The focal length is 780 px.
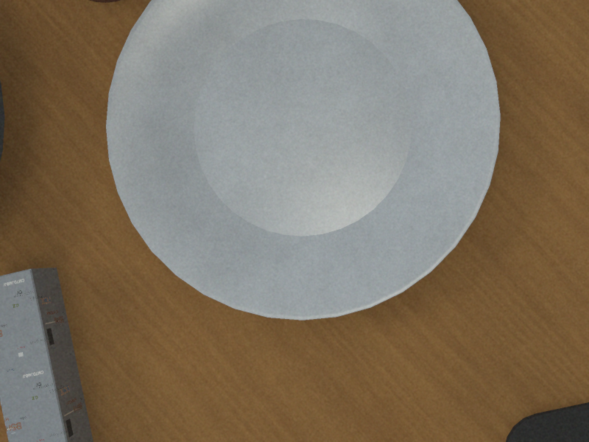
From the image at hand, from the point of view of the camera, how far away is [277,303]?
0.486m

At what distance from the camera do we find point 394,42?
1.650 ft

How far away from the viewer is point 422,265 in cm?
47.9

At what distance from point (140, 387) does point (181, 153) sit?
0.514 feet

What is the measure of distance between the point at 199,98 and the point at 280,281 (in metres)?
0.133

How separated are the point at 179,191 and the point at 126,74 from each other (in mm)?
82

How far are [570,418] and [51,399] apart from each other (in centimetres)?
31.9

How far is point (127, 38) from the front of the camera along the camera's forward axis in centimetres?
52.4

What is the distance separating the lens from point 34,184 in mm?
524

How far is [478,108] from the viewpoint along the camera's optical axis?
0.484 metres

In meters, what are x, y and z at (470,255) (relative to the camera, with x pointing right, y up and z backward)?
(0.113, -0.023, -0.501)

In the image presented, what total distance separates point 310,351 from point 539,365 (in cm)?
14.6

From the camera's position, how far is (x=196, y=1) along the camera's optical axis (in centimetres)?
50.4

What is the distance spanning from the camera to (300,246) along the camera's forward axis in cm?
50.3

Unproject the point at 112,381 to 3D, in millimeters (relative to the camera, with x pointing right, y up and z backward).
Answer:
(-121, -106, -514)

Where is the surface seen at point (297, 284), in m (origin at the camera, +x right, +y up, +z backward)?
(0.002, -0.040, -0.492)

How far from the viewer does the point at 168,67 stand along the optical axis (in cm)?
50.8

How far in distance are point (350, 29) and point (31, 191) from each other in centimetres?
23.9
